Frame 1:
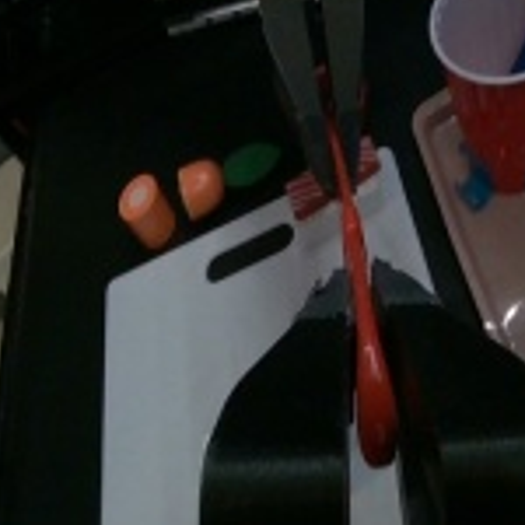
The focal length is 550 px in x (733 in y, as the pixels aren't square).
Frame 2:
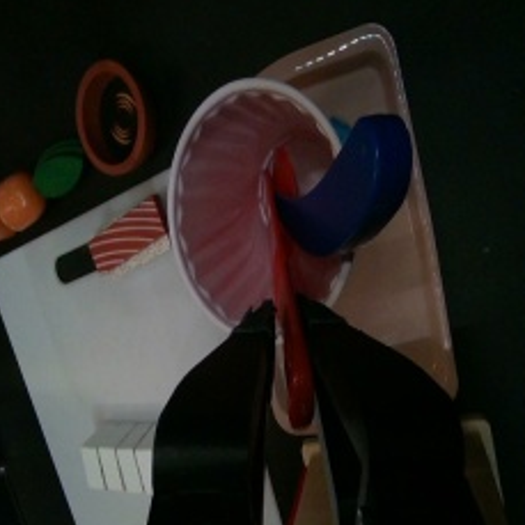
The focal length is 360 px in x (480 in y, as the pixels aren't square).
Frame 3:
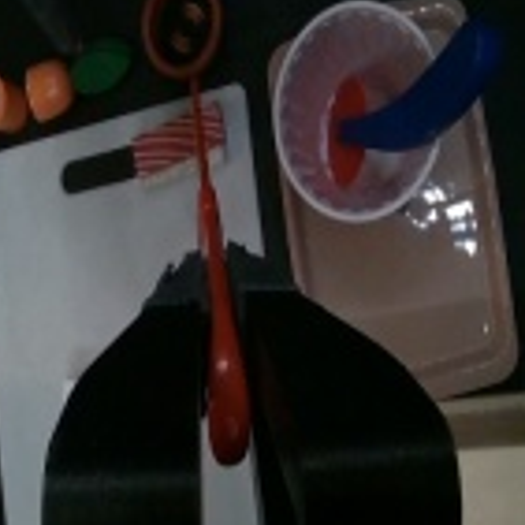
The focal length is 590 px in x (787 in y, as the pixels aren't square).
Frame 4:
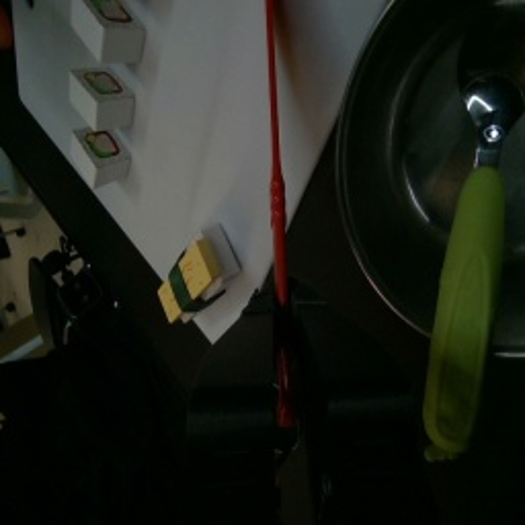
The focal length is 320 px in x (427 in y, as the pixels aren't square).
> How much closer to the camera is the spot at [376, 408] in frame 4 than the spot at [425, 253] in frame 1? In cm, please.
35.2 cm
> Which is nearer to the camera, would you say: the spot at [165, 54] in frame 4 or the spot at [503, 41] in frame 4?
The spot at [503, 41] in frame 4
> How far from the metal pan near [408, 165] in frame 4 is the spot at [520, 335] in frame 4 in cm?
About 7.4 cm
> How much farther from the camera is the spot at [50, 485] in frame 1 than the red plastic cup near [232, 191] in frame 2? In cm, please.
22.4 cm
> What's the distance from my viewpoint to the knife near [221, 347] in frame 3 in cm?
About 10.8 cm
